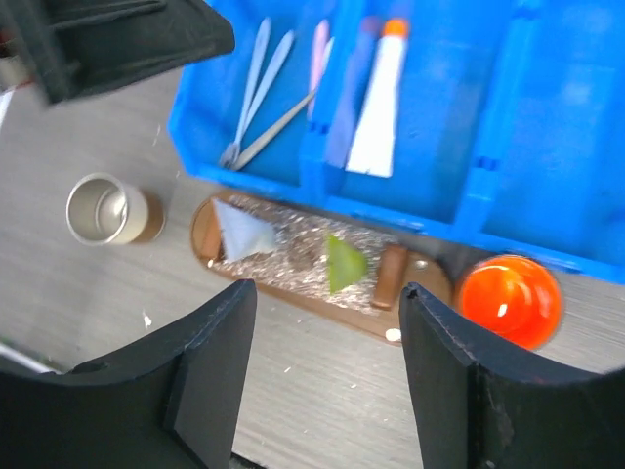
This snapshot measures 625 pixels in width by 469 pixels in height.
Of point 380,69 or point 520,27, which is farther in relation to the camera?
point 380,69

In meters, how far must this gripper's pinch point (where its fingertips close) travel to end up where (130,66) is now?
0.118

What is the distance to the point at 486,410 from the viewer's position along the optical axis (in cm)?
6.5

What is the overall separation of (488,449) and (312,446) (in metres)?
0.461

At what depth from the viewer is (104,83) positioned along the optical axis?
165 millimetres

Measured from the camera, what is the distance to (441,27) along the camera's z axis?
45.3 cm

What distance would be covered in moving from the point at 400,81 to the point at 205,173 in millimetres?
246

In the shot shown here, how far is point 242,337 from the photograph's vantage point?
132 mm

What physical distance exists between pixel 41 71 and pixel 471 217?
0.326 meters

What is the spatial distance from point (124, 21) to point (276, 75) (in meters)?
0.371

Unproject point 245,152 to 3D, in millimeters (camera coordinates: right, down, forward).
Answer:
(-79, -97, 510)

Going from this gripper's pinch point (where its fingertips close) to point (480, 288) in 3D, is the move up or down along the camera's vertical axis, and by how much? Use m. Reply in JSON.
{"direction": "down", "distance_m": 0.029}

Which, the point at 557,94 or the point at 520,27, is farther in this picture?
the point at 557,94

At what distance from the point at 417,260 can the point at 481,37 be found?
250mm

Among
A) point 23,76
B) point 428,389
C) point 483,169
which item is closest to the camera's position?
point 428,389

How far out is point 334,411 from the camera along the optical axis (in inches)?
18.66

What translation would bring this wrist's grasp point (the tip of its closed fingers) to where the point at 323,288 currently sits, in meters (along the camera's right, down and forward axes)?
(0.007, 0.031, 0.248)

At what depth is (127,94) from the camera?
0.573 meters

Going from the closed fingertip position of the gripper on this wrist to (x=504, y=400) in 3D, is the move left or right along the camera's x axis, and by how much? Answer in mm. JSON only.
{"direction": "right", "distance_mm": 23}

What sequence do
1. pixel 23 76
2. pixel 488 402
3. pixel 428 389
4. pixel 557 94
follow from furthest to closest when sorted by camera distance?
1. pixel 557 94
2. pixel 23 76
3. pixel 428 389
4. pixel 488 402

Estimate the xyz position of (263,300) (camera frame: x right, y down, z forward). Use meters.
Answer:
(-0.058, 0.078, 0.505)

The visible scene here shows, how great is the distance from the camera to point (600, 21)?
385 millimetres

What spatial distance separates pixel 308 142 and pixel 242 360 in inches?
11.27

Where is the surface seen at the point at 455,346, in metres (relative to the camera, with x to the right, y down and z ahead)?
(0.030, 0.023, 0.086)

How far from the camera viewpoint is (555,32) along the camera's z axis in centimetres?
43.3

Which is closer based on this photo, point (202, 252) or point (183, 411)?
point (183, 411)

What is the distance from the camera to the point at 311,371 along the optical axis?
0.484 m
